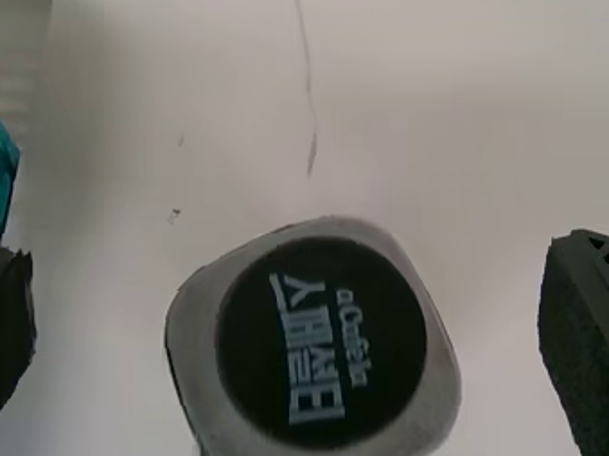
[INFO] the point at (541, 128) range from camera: 318 millimeters
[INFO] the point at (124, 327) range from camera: 293 millimeters
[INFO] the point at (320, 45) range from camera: 325 millimeters
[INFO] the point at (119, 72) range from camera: 319 millimeters
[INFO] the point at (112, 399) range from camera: 286 millimeters
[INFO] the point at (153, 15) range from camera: 327 millimeters
